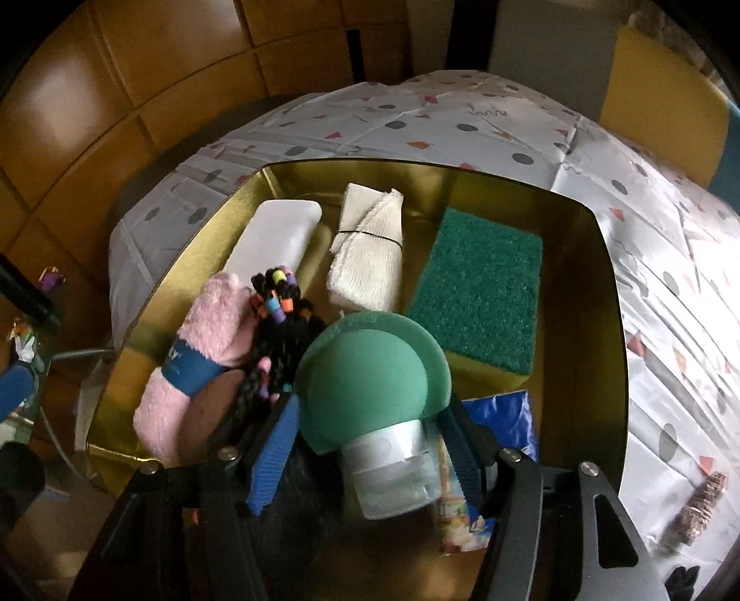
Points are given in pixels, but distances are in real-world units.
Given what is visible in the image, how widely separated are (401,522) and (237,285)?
6.34 inches

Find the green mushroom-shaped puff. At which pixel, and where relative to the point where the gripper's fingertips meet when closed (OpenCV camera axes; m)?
(370,370), offset (0.000, -0.018, -0.018)

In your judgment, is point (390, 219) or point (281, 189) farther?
point (281, 189)

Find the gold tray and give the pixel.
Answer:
[615, 323]

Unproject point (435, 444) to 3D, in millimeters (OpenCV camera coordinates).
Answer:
(29, 51, 110)

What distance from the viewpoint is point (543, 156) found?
0.263 metres

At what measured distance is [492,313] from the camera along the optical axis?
13.4 cm

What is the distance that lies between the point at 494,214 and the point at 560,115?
0.437m

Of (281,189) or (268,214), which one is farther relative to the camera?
(281,189)

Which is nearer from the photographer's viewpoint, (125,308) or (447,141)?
(125,308)

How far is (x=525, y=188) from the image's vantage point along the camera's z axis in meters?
0.159

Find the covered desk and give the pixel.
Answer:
[671, 259]

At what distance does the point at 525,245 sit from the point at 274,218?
0.177 m

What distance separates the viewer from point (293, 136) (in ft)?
1.143

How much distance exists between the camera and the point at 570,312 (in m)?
0.159

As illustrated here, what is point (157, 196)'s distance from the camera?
351 mm

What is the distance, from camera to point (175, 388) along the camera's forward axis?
132 mm

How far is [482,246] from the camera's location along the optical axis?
0.154 meters

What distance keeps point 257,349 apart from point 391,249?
99mm

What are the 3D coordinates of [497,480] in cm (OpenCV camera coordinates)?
(3.8, 4.7, 6.8)
